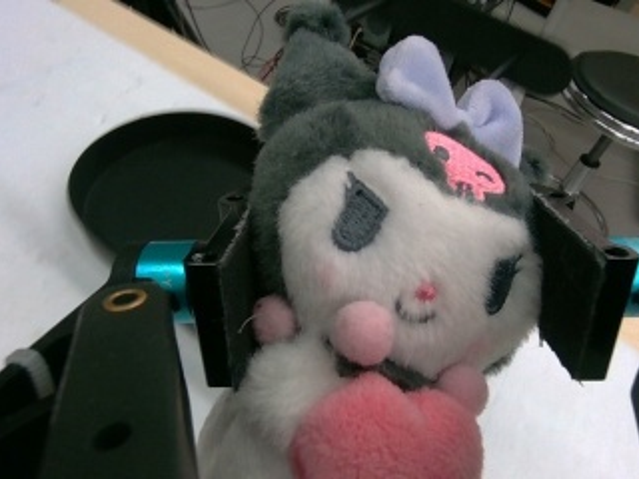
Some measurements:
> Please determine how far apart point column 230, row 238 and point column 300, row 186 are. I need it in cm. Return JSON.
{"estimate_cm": 1.7}
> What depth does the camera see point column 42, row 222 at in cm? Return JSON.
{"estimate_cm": 32.6}
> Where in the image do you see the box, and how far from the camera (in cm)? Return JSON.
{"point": null, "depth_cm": null}
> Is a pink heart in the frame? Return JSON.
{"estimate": true}
